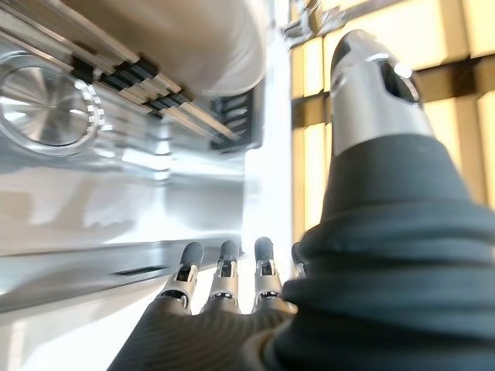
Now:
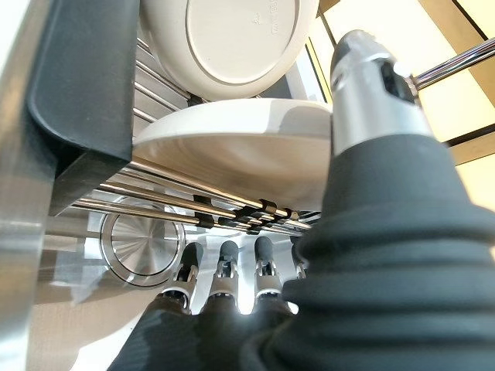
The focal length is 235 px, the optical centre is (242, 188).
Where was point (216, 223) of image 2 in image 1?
[96, 81]
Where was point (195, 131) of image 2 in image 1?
out of view
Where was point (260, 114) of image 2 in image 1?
out of view
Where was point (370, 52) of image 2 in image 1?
on the gripper
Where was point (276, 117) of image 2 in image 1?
out of view
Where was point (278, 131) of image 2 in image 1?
out of view
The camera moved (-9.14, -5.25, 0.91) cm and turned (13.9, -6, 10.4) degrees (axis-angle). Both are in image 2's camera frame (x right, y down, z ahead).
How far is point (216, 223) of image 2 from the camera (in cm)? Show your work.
Match in image 1: (96, 81)
Lens distortion: small
Without the rotation = (96, 81) rotated by (-13.9, 6, -10.4) degrees = (126, 170)
Parallax in x = 126 − 216 = -90 px
Pixels from centre = 126 − 242 = -116 px
Depth = (focal length × move right − pixels from centre × move ahead) / parallax = (235 × (-9.14) − (-116) × 0.91) / (-90) = (-2147.9 − (-105.56)) / (-90) = -2042.34 / (-90) = 22.7 cm
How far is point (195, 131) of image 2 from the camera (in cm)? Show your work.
Match in image 1: out of view, so can't triangulate
Depth by eye ≈ 8.9 cm
